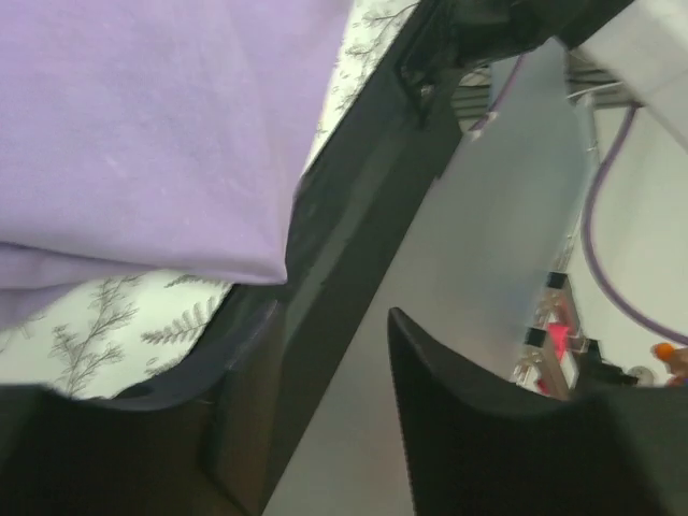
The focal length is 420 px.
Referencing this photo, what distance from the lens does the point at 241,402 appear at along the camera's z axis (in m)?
0.091

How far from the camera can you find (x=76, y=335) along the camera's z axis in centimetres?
19.5

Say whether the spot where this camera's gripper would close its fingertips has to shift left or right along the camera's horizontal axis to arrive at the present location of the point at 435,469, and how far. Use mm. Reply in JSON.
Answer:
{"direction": "right", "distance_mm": 19}

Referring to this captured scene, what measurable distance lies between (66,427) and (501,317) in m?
0.583

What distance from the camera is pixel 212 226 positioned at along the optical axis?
0.208 m

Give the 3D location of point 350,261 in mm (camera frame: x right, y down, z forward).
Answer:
(12, 0, 327)

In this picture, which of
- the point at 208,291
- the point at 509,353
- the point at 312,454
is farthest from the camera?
the point at 509,353

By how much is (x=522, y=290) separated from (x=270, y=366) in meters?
0.560

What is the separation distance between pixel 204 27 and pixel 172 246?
10.0 centimetres

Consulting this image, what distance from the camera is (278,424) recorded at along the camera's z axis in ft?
0.973

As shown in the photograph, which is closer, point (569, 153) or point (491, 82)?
point (491, 82)

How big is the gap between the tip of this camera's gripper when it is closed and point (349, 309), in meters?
0.186

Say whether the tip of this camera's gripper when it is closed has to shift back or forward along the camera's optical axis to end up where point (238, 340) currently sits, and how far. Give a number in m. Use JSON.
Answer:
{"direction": "back", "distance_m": 0.043}

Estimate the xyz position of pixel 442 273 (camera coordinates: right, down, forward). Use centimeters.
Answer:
(10.9, 1.2, 43.2)

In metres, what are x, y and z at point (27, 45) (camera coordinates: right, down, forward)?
(-0.118, -0.083, 0.160)

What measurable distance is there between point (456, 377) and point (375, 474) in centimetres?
36.3

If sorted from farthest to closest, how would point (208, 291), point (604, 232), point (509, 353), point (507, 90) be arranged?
1. point (604, 232)
2. point (509, 353)
3. point (507, 90)
4. point (208, 291)

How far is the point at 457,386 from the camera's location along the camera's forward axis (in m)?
0.076

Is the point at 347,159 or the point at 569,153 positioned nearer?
the point at 347,159

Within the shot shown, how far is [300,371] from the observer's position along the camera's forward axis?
304 millimetres

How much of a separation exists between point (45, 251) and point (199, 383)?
117 mm

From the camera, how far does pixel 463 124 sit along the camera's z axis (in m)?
0.420

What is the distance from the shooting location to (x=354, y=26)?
0.962ft

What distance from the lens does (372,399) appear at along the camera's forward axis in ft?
1.233

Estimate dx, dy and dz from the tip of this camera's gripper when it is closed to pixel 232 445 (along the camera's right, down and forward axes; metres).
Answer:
(-0.019, 0.019, -0.065)

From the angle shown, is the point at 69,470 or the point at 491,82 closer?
the point at 69,470

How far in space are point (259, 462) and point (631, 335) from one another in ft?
2.649
